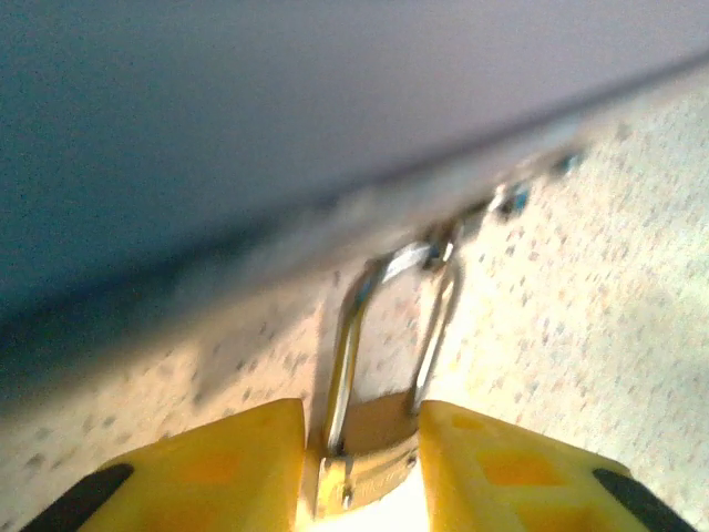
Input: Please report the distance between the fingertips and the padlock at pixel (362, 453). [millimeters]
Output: Around 9 millimeters.
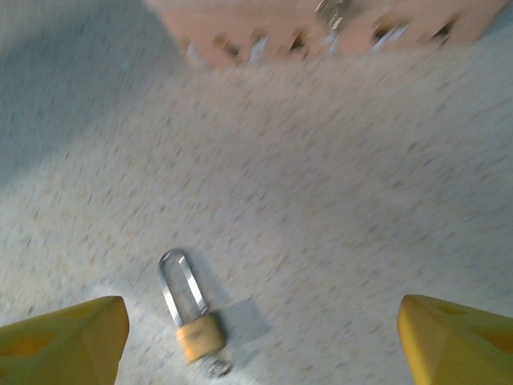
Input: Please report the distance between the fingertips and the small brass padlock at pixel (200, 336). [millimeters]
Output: Around 149 millimeters.
